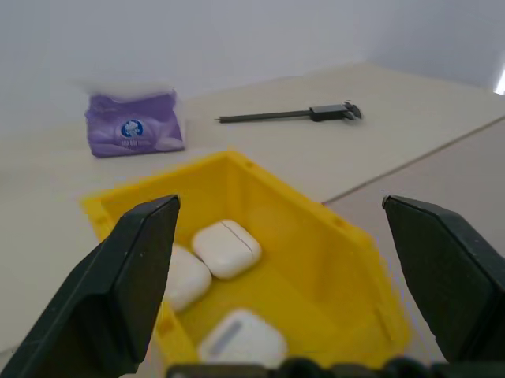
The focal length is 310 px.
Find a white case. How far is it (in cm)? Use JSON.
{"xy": [227, 247], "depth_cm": 23.2}
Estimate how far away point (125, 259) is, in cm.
6.4
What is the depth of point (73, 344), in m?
0.057
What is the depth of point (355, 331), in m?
0.155
